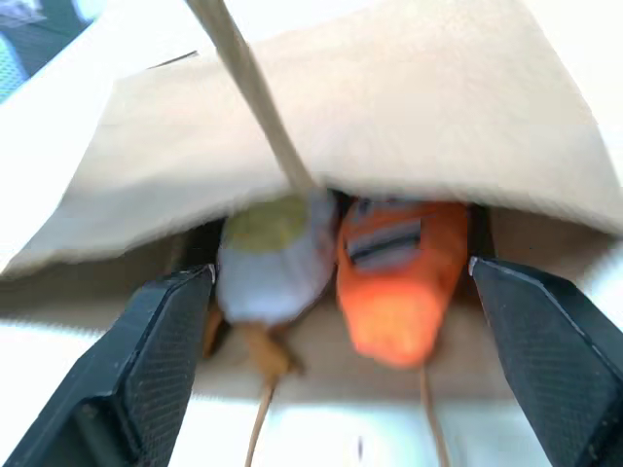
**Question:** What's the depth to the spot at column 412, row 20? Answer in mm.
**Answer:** That's 176 millimeters.

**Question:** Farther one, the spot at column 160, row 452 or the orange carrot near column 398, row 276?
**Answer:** The orange carrot near column 398, row 276 is farther.

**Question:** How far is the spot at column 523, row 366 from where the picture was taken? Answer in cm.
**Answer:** I'd say 8.0 centimeters.

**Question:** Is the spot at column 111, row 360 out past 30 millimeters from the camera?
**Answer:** Yes.

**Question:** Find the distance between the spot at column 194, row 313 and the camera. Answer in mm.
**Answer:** Depth: 87 millimeters.

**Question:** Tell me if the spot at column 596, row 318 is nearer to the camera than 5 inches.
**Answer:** Yes.

